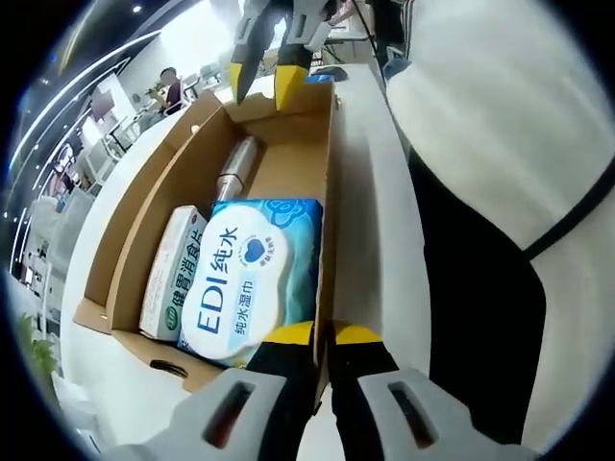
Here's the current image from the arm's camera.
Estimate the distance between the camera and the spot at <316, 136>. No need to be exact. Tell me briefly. I'd say 263 millimeters.
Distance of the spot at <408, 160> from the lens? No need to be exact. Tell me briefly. Roughly 237 millimeters from the viewpoint.
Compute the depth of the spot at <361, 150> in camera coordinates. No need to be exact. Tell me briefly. The depth is 252 millimeters.
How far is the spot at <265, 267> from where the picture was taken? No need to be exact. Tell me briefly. Maybe 122 millimeters.
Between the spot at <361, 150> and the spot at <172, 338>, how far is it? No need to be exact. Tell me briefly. I get 295 millimeters.
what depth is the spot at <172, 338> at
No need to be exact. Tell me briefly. Roughly 115 millimeters from the viewpoint.
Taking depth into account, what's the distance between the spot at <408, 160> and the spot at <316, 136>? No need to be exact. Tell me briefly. Looks like 130 millimeters.
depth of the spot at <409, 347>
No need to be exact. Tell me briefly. The spot at <409, 347> sits about 136 millimeters away.
